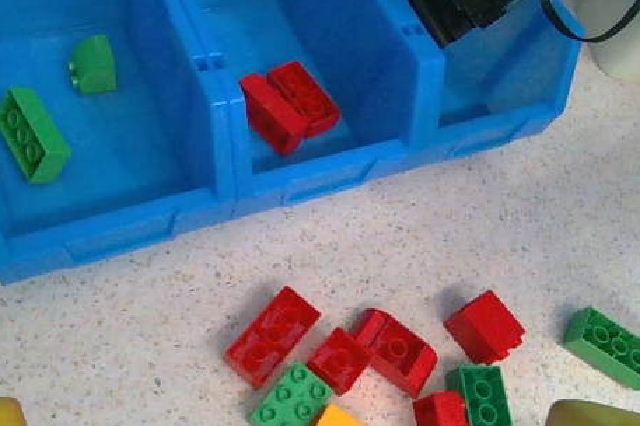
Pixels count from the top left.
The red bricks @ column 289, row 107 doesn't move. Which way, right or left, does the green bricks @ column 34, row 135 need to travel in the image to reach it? Right
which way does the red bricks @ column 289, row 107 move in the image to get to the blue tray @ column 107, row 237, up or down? Down
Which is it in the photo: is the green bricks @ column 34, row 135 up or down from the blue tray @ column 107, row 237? Up
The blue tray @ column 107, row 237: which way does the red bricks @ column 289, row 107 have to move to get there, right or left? Left
